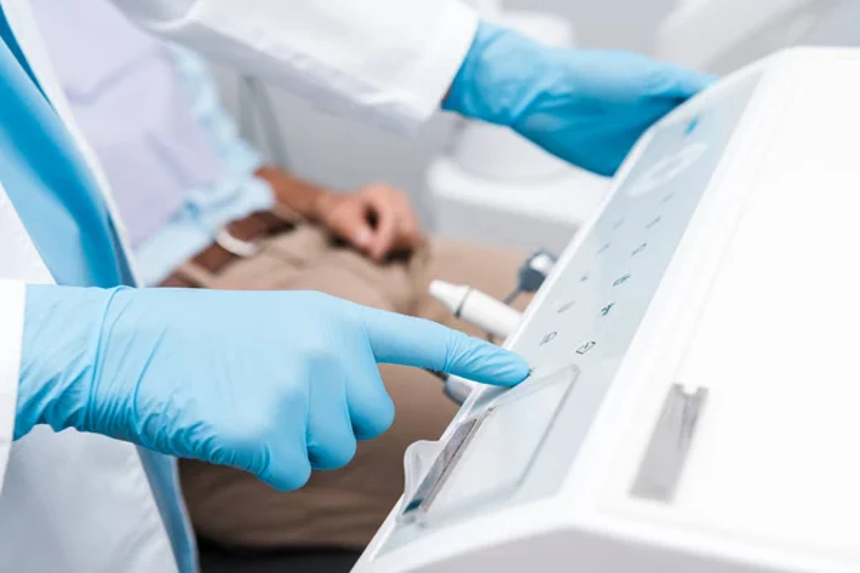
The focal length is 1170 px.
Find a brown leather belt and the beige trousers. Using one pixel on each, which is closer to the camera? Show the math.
Brown leather belt: pixel (232, 245), depth: about 99.1 cm
Beige trousers: pixel (410, 393), depth: about 78.0 cm
Comparison: 78.0 < 99.1
Closer: beige trousers
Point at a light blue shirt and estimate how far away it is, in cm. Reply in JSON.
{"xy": [212, 195], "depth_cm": 109.4}
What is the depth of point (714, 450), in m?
0.542
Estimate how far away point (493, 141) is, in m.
1.136
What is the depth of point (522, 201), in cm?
113.8
